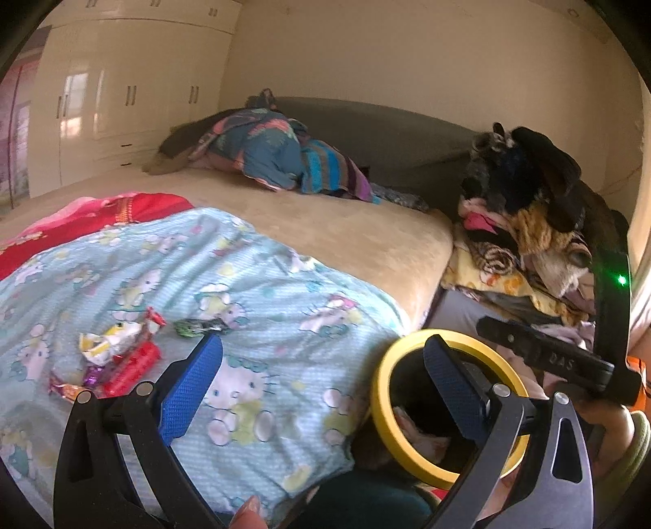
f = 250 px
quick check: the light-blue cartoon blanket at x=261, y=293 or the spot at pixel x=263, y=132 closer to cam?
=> Looks like the light-blue cartoon blanket at x=261, y=293.
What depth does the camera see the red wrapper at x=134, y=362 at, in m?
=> 0.213 m or so.
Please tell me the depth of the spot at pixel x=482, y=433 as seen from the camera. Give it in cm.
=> About 5.5 cm.
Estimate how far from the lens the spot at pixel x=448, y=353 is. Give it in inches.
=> Maybe 3.6 in.
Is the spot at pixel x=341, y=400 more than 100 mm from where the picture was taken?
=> yes
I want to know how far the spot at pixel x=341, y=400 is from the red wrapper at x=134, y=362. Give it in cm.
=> 25.5 cm or so.
